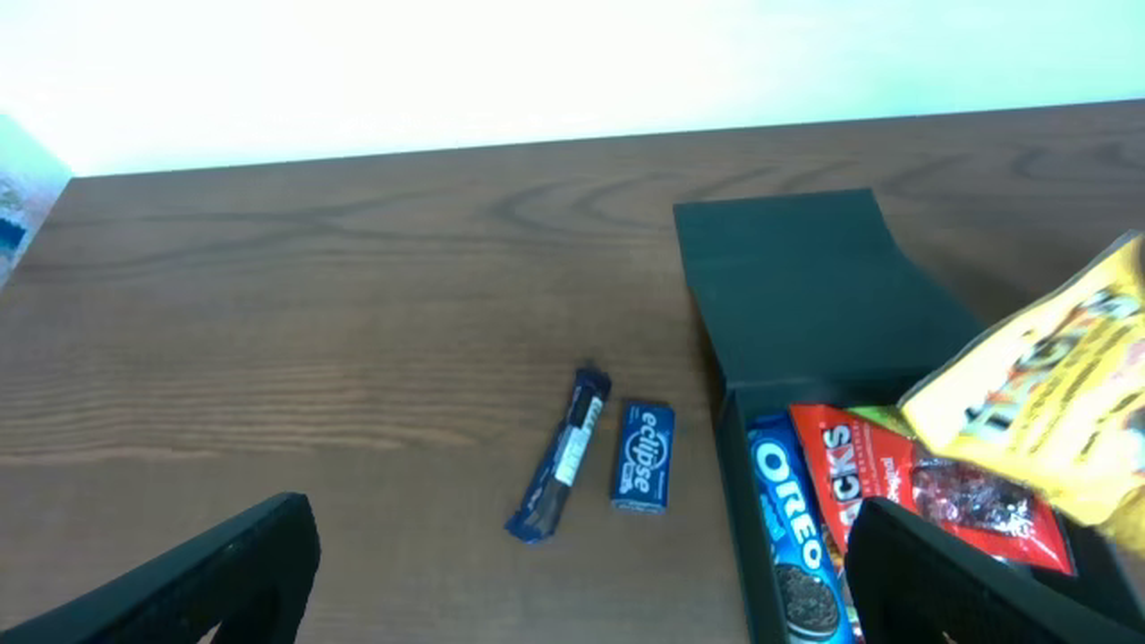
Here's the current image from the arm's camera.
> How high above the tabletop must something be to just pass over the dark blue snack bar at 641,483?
2.4 cm.
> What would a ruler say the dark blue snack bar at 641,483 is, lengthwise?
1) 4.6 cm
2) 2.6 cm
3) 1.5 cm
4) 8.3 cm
4
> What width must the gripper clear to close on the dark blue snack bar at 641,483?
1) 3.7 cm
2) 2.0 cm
1
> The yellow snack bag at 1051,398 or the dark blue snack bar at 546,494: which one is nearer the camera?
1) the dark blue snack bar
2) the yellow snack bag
2
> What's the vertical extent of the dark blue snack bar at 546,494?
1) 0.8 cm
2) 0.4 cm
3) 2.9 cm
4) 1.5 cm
3
